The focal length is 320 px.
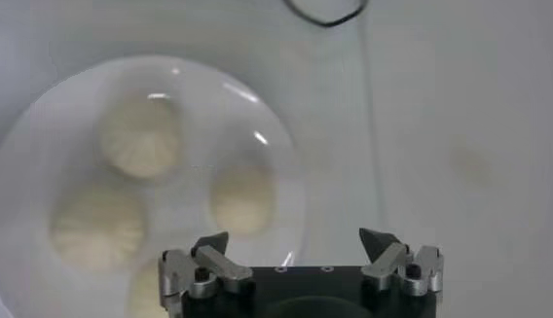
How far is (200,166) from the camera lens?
1.210ft

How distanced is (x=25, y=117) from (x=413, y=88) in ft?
1.489

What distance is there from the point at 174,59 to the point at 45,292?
25.6 cm

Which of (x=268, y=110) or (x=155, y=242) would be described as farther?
(x=268, y=110)

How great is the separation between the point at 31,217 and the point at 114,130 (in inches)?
4.16

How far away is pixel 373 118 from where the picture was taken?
51.0cm

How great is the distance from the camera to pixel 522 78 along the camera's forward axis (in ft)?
1.102

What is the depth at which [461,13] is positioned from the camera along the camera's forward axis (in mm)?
386

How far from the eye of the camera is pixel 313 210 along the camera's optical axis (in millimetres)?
446

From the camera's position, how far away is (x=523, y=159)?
1.120 ft

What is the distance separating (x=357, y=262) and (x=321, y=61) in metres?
0.303

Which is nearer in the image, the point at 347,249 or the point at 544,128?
the point at 544,128

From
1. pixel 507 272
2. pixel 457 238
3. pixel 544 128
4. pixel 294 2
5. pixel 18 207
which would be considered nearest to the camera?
pixel 18 207

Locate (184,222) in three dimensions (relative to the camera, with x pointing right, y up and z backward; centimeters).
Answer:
(-10.1, -7.0, -35.5)

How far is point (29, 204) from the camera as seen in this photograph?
288 millimetres

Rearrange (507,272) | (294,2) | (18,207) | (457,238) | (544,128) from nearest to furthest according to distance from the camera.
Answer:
(18,207) → (544,128) → (507,272) → (457,238) → (294,2)

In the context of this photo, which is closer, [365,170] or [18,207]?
[18,207]

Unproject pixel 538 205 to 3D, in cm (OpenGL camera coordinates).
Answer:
(28.0, -5.0, -33.3)

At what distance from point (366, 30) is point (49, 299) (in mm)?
540

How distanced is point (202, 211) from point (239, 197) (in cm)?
4.7

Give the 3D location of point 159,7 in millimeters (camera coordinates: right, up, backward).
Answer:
(-134, 174, -370)

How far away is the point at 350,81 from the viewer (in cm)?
49.5

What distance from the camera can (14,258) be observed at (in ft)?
0.911
